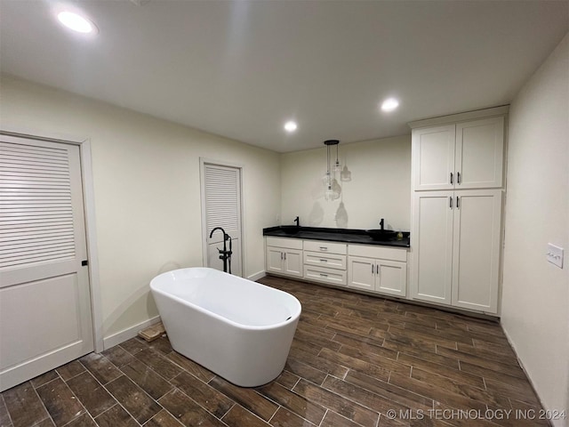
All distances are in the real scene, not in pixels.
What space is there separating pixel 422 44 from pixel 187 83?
69.3 inches

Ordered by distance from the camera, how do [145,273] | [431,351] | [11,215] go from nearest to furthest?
[11,215], [431,351], [145,273]

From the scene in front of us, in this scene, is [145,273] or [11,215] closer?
[11,215]

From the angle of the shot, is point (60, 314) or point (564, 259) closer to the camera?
point (564, 259)

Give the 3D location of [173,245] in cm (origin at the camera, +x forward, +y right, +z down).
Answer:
(290, -141, 40)

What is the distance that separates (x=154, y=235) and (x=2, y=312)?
1245 millimetres

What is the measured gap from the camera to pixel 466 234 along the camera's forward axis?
2.71 m

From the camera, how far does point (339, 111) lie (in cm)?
257

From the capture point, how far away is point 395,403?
5.37ft

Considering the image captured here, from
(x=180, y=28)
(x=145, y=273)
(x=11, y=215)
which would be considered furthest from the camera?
(x=145, y=273)

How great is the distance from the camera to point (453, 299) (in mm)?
2830

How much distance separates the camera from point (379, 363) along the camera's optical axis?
6.72ft

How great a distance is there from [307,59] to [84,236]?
252 centimetres

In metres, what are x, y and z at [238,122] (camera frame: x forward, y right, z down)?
(2.89, -0.58, -1.16)

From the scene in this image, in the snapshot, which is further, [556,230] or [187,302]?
[187,302]

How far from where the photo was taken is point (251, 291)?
8.20ft

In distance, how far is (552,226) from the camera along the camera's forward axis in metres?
1.50

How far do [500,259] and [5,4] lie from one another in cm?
432

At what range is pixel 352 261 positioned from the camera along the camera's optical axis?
3.56 meters

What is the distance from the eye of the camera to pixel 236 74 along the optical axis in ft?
5.84

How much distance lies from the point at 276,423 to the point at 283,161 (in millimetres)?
4135

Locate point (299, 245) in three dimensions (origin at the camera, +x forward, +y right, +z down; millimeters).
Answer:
(4035, 260, 575)

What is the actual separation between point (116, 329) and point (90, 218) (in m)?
1.19
